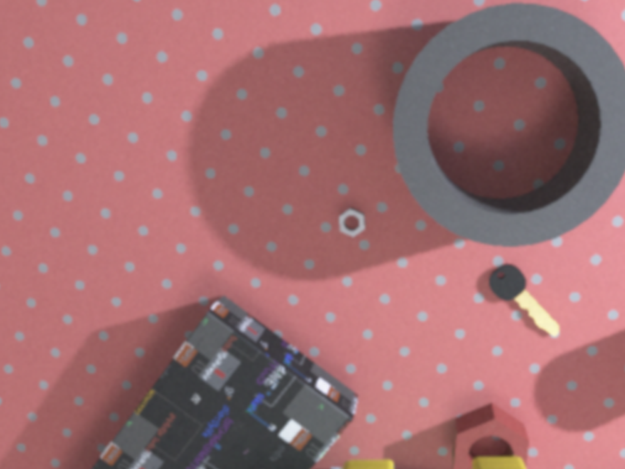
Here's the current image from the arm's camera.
What's the range from the camera to the nut at (343, 224)? Use inches.
Approx. 14 inches

Where along the depth axis is the key at (518, 291), counting from the camera? Use inches.
Approx. 14 inches

Which of the two, the point at (367, 153) or the point at (567, 200), is further from the camera?
The point at (367, 153)

From the camera, how far is the box at (207, 458)? Use inches.
Approx. 15 inches

how far away is the point at (405, 32) from the camera in this shot
Use inches.
Approx. 14 inches

I'd like to know which is nearer the camera: the point at (491, 237) or the point at (152, 283).
The point at (491, 237)

